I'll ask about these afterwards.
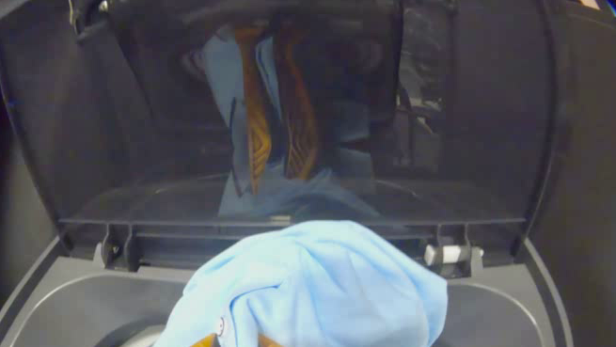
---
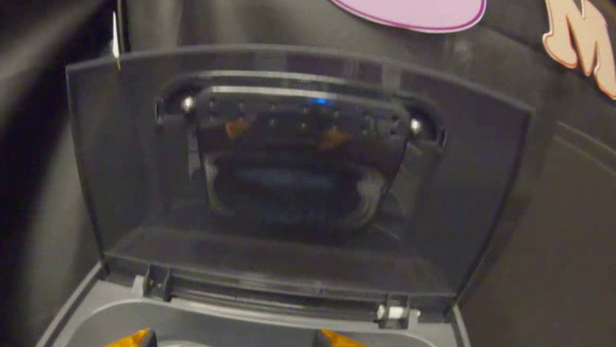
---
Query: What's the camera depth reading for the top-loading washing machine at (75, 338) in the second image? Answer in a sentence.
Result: The depth is 16.1 cm.
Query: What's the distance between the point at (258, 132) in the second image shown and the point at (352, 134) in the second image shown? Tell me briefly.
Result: Roughly 5.9 cm in a straight line.
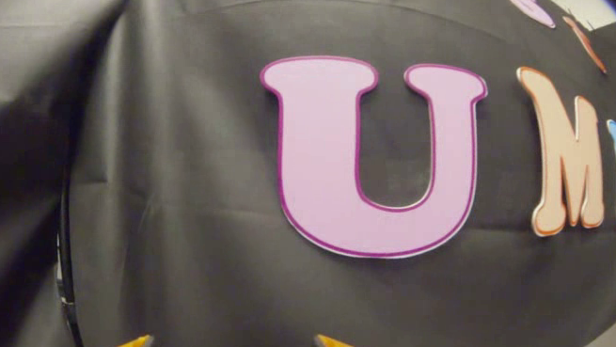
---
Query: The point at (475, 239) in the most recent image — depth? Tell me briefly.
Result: Somewhere near 38.0 cm.
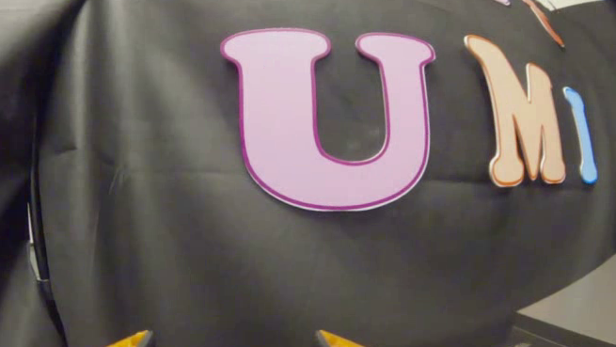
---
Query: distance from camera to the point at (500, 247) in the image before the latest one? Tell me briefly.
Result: Estimated at 37.8 cm.
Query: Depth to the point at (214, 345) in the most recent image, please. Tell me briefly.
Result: Depth: 37.2 cm.
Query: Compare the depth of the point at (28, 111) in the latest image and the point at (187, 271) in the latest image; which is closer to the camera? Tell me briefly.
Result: Closer: the point at (28, 111) in the latest image
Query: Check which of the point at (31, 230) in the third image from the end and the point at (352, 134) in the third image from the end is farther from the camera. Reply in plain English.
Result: Probably the point at (31, 230) in the third image from the end.
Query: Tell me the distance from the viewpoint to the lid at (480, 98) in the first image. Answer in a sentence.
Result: I'd say 14.4 cm.
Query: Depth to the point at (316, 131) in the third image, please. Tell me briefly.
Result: Somewhere near 39.4 cm.
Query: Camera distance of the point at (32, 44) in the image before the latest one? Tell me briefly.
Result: Around 21.8 cm.
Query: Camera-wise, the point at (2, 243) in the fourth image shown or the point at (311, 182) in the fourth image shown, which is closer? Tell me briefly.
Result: Closer: the point at (2, 243) in the fourth image shown
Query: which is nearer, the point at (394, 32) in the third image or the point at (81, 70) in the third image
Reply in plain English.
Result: The point at (81, 70) in the third image, by the look of it.
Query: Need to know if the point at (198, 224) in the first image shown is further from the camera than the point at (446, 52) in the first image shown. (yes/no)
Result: Yes.
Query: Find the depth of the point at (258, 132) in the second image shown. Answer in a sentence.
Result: It's roughly 19.3 cm from the lens.
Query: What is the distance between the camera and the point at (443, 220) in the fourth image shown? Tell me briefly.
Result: Close to 43.7 cm.
